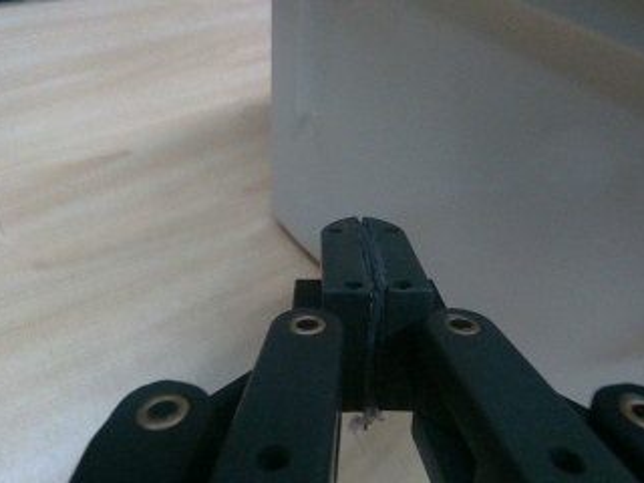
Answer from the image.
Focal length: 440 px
depth from camera for the point at [248, 125]
(Unit: mm)
=> around 243 mm
Okay, the point at [640, 302] versus the point at [451, 226]: which one's closer to the camera?
=> the point at [640, 302]
How far is the point at [248, 125] to the point at [620, 252]? (Unit: mm)
=> around 203 mm
Range to the point at [594, 318]? (Unit: mm)
=> around 86 mm
Depth check: is the point at [620, 268] in front of the point at [143, 174] from the camera's point of view? Write 1 for yes and 0 for no.
=> 1
What distance separates the point at [620, 252] from the camera? (Unit: mm)
=> around 77 mm
